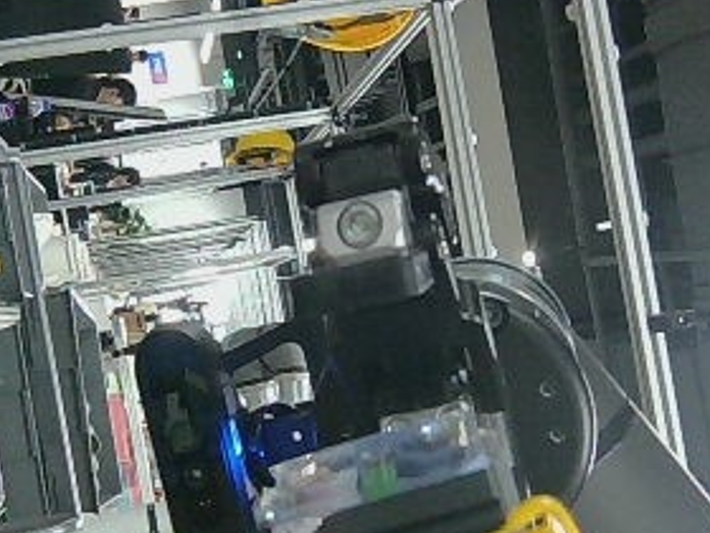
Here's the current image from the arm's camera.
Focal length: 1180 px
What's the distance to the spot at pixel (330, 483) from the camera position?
Around 17.7 centimetres.

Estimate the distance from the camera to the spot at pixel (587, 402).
Roughly 30.0 centimetres from the viewpoint.

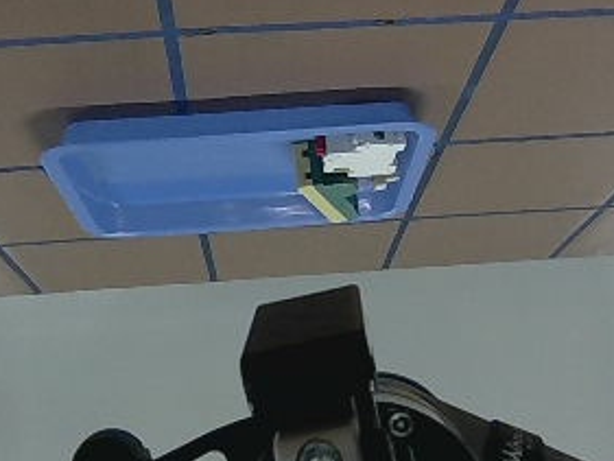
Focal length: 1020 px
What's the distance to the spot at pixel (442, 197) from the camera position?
Around 113.4 centimetres.

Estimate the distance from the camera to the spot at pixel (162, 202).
Roughly 105.5 centimetres from the viewpoint.

